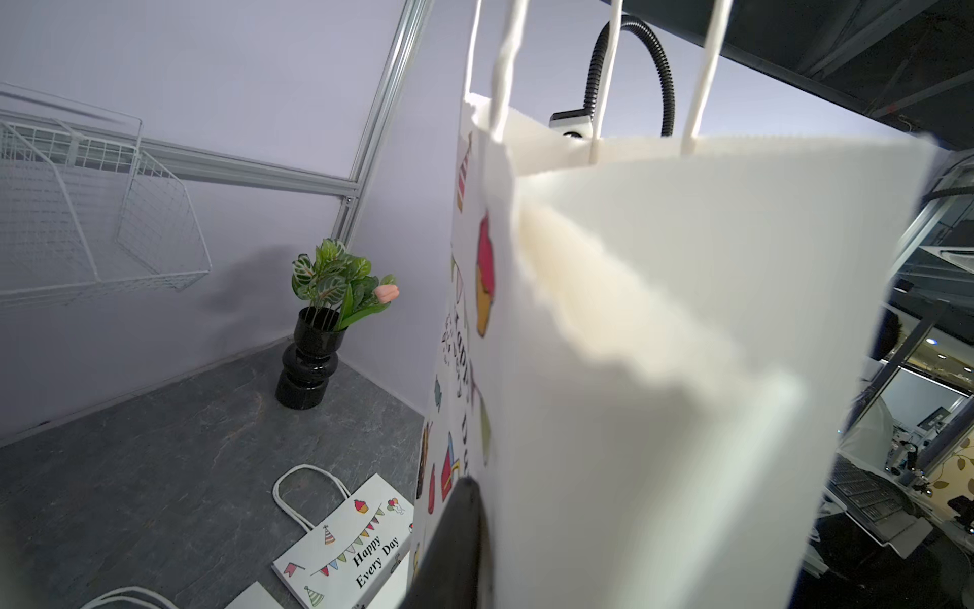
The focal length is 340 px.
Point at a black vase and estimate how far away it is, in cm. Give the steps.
Position in the image: (309, 358)
Endpoints: (299, 409), (321, 309)
Size in pixels = √((321 - 299)² + (409 - 309)²) = 102 px
True size ≈ 19.3 cm
Distance = focal length × true size / size in pixels = 340 × 19.3 / 102 = 64.3 cm
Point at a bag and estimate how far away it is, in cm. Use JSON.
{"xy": [336, 567], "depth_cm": 48.7}
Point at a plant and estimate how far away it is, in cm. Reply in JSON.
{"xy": [333, 282], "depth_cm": 65.8}
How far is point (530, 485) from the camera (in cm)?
6.2
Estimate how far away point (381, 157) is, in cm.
81.9
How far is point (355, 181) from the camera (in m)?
0.821
